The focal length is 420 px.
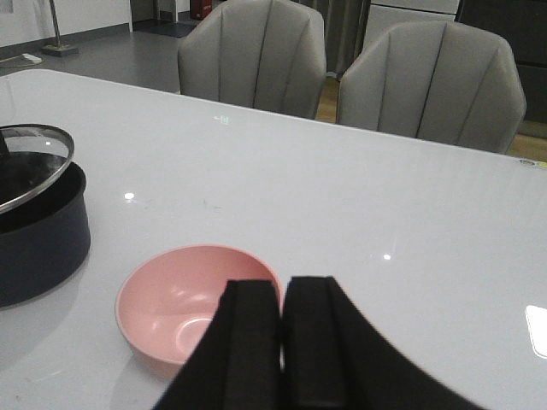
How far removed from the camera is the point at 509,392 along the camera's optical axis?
0.359 metres

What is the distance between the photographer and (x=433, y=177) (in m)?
0.697

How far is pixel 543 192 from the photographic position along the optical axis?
676 mm

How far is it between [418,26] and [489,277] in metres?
0.918

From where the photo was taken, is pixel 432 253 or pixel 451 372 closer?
pixel 451 372

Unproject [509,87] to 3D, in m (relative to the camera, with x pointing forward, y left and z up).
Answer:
(1.064, -0.598, 0.269)

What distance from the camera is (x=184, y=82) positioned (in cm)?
135.3

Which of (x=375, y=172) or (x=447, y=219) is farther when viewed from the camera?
(x=375, y=172)

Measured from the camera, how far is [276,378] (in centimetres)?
7.6

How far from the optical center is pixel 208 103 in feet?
3.060

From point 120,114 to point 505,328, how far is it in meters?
0.736

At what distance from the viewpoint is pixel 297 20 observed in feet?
4.232

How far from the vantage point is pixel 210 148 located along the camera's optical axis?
73.8cm

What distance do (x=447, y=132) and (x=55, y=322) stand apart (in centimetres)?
110.8

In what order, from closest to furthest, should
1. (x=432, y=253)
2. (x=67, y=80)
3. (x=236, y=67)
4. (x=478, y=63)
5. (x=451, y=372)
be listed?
(x=451, y=372), (x=432, y=253), (x=67, y=80), (x=478, y=63), (x=236, y=67)

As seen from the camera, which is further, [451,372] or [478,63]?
[478,63]

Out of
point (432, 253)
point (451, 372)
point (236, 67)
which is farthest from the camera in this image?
point (236, 67)

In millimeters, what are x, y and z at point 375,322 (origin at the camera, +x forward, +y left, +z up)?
(415, -103, -125)

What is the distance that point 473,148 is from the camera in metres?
1.146

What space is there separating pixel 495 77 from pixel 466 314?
875 mm

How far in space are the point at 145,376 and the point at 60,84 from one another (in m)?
0.827

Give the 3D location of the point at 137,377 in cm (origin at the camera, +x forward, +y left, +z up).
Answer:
(34.7, 10.9, -14.9)

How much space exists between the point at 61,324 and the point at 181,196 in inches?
9.57
